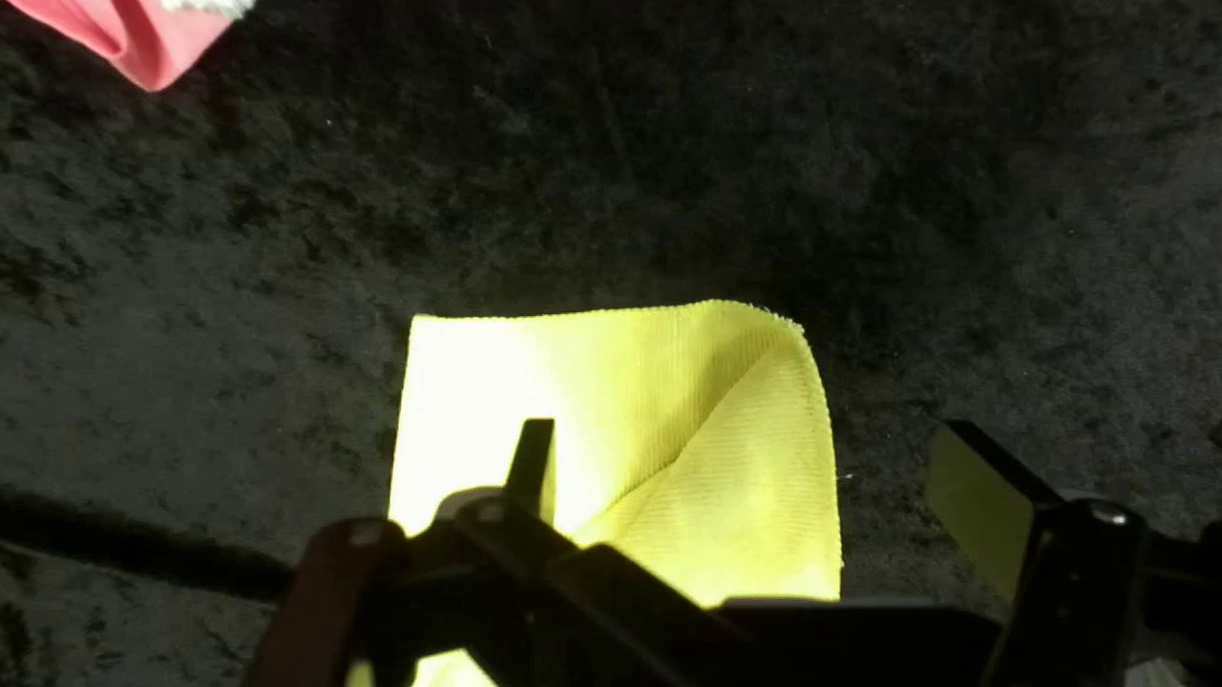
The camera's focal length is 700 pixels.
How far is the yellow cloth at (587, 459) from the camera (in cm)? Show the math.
Actual size ≈ 14.4 cm
Edges: (394, 469), (832, 447)
Size in the image = √((832 − 394)² + (469 − 447)²) = 439 px
Distance = focal length × actual size / size in the image = 700 × 14.4 / 439 = 23.0 cm
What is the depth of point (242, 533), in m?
0.27
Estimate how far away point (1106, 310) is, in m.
0.23
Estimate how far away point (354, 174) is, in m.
0.23
